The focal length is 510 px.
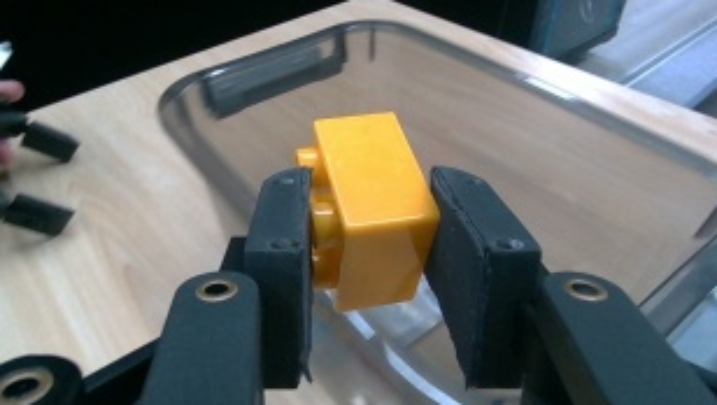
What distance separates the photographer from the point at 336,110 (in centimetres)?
33.8

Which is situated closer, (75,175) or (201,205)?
(201,205)

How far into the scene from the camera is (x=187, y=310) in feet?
0.212

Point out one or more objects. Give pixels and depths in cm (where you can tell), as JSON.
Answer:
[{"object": "clear plastic tub", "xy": [585, 147]}, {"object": "orange brick", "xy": [366, 210], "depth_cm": 9.8}]

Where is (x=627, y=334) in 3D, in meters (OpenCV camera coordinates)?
(0.033, 0.016, 0.064)

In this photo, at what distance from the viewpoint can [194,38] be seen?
1189 mm

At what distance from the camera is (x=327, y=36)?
30.9 centimetres

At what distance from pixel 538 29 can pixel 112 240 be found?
1.490 metres

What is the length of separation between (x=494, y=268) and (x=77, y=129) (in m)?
0.483

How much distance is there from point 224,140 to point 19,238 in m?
0.188

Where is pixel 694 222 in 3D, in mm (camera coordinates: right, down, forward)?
(135, 8, 212)

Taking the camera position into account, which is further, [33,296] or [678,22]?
[678,22]

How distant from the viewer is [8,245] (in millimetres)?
348

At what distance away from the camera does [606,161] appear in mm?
242

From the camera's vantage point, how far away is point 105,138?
0.445 metres

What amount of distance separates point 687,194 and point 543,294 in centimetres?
17.8

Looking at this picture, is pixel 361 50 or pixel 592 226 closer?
pixel 592 226

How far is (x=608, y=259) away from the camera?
26.3 cm
